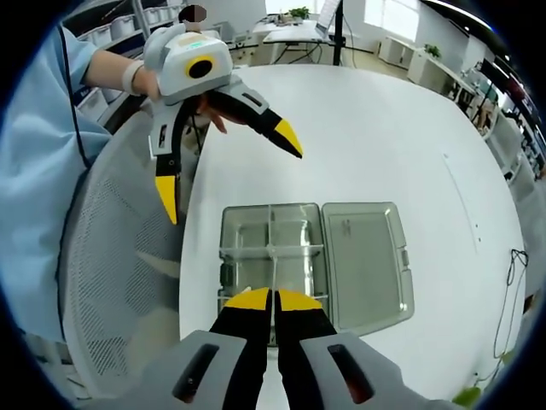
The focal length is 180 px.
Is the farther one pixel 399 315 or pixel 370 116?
pixel 370 116

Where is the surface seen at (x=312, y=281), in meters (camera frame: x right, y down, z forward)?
(0.050, 0.092, 0.212)

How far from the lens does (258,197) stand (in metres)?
0.272

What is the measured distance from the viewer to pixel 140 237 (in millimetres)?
234

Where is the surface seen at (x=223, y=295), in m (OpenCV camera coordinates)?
(-0.053, 0.092, 0.172)

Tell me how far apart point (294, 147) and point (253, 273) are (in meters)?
0.164

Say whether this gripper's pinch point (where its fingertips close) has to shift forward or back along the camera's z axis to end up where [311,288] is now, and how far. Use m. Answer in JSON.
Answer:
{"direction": "forward", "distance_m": 0.083}

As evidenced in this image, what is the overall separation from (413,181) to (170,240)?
46.9 centimetres

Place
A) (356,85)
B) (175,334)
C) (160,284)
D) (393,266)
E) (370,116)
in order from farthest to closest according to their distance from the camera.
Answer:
1. (356,85)
2. (370,116)
3. (160,284)
4. (175,334)
5. (393,266)

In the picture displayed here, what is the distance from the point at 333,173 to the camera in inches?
11.15

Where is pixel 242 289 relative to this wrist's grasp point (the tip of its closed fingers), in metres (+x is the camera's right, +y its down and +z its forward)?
(-0.044, 0.043, 0.088)

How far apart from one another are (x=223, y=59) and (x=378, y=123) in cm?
37.5

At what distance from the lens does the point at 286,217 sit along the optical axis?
234 millimetres

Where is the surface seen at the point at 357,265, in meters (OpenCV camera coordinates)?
(0.100, 0.067, 0.192)

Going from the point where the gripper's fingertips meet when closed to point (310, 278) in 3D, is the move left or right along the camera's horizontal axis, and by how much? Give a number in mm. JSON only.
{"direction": "right", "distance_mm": 44}

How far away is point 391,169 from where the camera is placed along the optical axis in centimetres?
28.1

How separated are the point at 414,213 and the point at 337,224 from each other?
6.39 inches

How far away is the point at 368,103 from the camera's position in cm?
38.2

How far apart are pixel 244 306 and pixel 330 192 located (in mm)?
225

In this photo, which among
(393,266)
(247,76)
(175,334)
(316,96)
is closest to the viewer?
(393,266)

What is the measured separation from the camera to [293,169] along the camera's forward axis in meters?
0.292

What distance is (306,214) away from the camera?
222 mm

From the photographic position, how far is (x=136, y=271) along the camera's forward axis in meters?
0.216

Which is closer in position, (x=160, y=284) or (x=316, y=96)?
(x=160, y=284)

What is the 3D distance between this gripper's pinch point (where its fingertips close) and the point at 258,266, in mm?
104

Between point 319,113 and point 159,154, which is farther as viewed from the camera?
point 319,113

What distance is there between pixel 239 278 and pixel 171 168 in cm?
15.6
